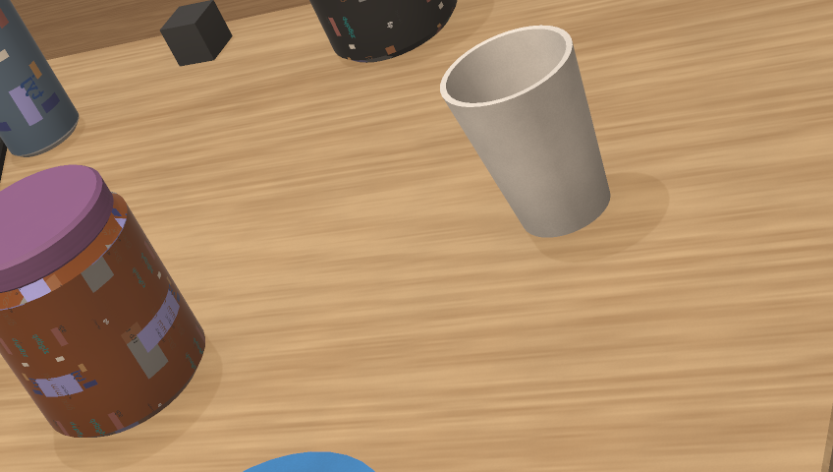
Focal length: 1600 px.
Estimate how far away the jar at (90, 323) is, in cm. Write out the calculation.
True span: about 13.2 cm
Endpoints: (8, 187), (148, 418)
Apparent span = sqrt((148 - 8)^2 + (418 - 187)^2) = 270 px
Depth = focal length * true span / apparent span = 1600 * 13.2 / 270 = 78.2 cm
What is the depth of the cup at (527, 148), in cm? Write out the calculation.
True span: about 9.9 cm
Endpoints: (497, 34), (550, 236)
Apparent span = sqrt((550 - 497)^2 + (236 - 34)^2) = 209 px
Depth = focal length * true span / apparent span = 1600 * 9.9 / 209 = 75.8 cm
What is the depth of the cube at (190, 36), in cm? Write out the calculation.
True span: about 4.2 cm
Endpoints: (169, 47), (223, 19)
Apparent span = sqrt((223 - 169)^2 + (47 - 19)^2) = 61 px
Depth = focal length * true span / apparent span = 1600 * 4.2 / 61 = 110.2 cm
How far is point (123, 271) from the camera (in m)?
0.745
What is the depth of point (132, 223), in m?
0.759
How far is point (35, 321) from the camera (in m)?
0.732
